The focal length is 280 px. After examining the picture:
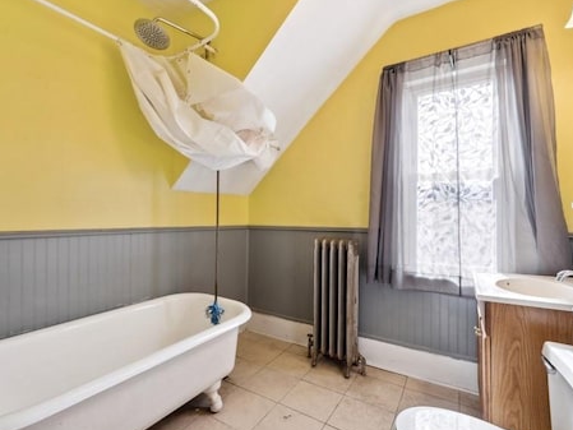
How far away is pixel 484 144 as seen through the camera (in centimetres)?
178

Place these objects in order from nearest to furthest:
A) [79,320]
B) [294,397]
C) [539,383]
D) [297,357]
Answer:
[539,383]
[79,320]
[294,397]
[297,357]

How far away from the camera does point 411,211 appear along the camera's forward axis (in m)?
1.97

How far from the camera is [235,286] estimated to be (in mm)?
2635

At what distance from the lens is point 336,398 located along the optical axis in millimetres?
1766

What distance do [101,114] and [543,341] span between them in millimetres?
2491

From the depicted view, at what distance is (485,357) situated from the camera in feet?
4.38

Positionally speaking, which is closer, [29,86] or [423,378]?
[29,86]

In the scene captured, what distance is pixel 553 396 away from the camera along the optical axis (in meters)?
0.97

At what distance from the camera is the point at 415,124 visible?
1.96m

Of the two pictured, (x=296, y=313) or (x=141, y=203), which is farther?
(x=296, y=313)

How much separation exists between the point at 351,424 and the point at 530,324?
99 centimetres

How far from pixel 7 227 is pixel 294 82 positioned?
1.95 m

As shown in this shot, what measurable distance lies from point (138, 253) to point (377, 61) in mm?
2237

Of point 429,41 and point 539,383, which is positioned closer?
point 539,383

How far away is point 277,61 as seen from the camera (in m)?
1.88

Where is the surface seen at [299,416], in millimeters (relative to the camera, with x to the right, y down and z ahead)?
(57, 1122, 1594)

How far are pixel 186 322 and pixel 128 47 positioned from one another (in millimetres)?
1785

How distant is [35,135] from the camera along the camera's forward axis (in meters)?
1.36

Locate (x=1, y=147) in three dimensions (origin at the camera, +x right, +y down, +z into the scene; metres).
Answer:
(-1.40, -0.33, 1.24)

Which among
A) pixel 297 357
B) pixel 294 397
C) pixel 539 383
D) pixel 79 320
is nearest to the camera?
pixel 539 383

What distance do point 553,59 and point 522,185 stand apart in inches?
29.4

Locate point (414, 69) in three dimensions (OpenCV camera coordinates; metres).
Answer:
(0.85, -0.99, 1.94)
